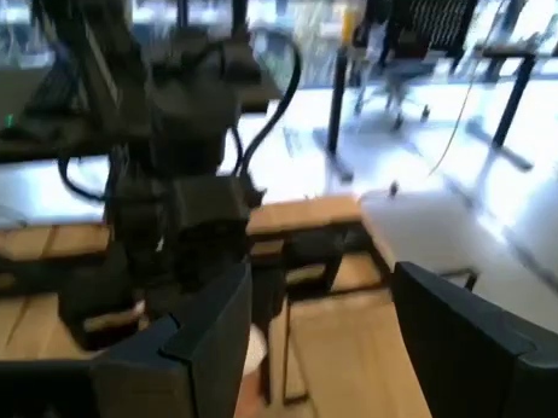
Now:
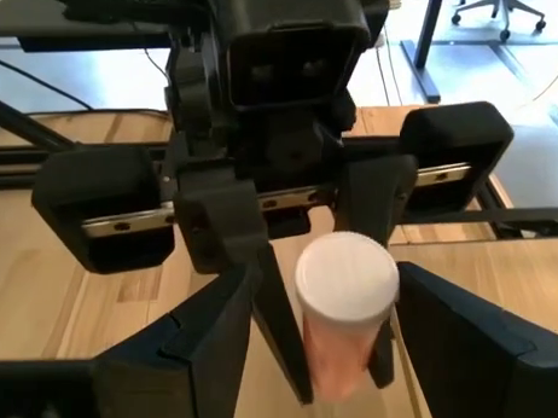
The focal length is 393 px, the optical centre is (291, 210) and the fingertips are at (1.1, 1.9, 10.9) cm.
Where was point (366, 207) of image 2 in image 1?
[256, 305]
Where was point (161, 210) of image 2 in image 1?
[133, 310]
